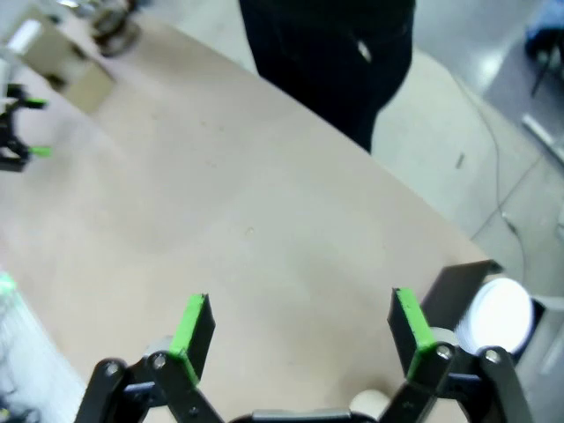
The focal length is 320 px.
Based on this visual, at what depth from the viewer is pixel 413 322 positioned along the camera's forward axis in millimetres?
109

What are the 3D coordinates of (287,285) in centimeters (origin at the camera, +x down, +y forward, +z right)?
(9.3, 43.7, 0.7)

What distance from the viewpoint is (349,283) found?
0.43 meters

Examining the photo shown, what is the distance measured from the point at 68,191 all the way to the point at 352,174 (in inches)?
19.41

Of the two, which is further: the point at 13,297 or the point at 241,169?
the point at 13,297

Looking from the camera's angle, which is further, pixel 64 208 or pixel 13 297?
pixel 13 297

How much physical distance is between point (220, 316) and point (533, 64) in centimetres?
223.4

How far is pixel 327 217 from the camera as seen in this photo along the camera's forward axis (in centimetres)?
45.1

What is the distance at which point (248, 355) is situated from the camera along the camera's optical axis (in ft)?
1.39

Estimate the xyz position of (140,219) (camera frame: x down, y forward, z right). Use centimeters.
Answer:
(0.4, 47.0, -22.3)

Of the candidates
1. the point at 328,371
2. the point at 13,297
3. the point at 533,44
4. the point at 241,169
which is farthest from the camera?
the point at 533,44

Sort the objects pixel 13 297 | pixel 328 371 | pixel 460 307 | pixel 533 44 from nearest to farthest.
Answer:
1. pixel 460 307
2. pixel 328 371
3. pixel 13 297
4. pixel 533 44

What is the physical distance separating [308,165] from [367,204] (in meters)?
0.10

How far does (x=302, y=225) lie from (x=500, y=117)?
59.70 inches

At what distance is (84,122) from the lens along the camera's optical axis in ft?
1.69

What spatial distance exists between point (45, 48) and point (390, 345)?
0.73m

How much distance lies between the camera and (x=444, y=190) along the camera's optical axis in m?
1.30

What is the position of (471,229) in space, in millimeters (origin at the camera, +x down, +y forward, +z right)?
(53, 1261, 841)

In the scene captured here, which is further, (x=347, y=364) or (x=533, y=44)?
(x=533, y=44)

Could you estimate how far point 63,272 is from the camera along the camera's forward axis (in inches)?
18.30

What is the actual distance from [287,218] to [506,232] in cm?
130.3

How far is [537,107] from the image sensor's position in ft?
4.40

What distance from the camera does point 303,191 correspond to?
1.510 ft
